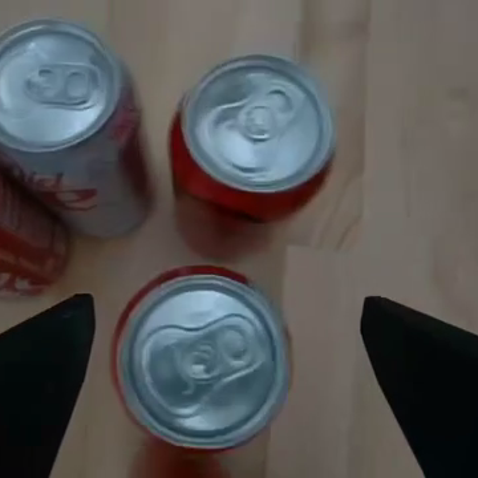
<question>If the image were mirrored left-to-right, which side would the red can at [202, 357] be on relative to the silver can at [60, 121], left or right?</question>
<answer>Left</answer>
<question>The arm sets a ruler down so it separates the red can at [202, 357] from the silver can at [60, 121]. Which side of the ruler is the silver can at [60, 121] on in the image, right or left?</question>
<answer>Left</answer>
